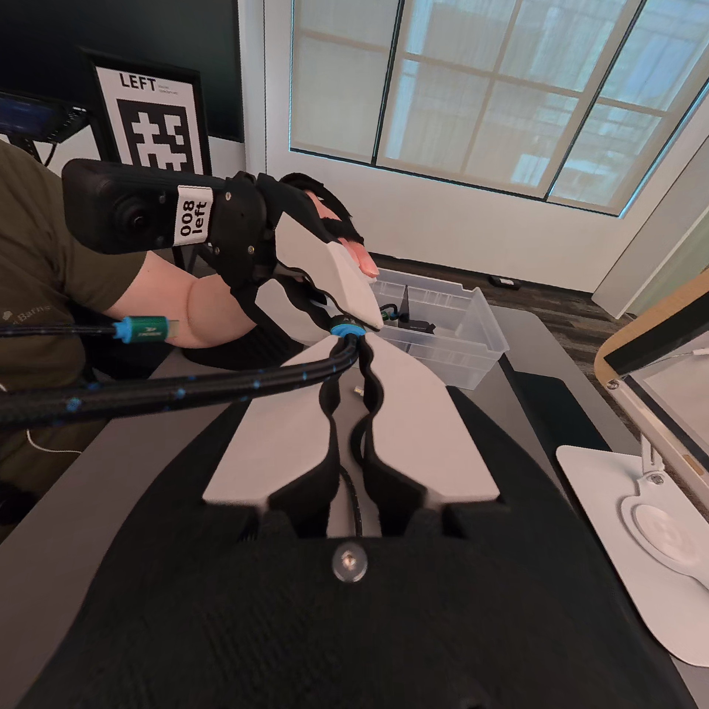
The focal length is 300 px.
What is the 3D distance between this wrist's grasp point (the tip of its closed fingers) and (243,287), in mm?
116

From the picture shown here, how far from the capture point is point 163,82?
0.65 metres

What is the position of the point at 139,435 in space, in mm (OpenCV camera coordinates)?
(-253, 95, 350)

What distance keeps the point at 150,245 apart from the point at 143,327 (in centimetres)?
8.2

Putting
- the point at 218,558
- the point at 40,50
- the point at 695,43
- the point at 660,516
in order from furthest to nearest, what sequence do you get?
the point at 695,43
the point at 40,50
the point at 660,516
the point at 218,558

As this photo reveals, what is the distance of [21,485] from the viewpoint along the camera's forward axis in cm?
33.2

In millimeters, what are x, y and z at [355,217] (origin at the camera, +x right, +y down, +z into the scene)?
(9, -1262, 2745)

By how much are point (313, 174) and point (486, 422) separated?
2.96 metres

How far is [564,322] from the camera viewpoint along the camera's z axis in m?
2.52

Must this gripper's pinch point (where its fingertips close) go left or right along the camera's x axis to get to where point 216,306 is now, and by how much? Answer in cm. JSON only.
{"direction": "left", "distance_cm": 18.1}

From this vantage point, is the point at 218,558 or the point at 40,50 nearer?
the point at 218,558

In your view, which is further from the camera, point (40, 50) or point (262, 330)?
point (40, 50)

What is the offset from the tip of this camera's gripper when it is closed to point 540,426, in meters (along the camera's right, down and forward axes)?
(0.295, 0.121, 0.325)

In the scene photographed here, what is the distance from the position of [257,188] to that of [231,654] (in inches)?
8.37

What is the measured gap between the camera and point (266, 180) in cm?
18.5

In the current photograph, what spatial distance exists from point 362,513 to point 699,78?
12.304ft

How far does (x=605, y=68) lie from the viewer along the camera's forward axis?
2.13 metres

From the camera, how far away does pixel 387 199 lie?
2.65 metres

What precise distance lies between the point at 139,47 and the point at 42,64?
1.291 ft

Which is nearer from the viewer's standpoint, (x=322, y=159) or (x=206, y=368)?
(x=206, y=368)

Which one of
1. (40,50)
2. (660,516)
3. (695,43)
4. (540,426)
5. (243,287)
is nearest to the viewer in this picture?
(243,287)

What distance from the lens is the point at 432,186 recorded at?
2.57 meters

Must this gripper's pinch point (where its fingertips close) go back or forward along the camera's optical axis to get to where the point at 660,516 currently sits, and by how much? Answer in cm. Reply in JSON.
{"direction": "forward", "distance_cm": 21.9}

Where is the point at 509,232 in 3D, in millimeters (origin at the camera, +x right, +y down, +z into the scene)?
(1440, -1129, 2759)

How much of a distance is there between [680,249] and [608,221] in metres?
0.59

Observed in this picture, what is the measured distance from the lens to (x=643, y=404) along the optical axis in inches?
12.47

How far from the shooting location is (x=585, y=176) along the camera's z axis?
252.2 centimetres
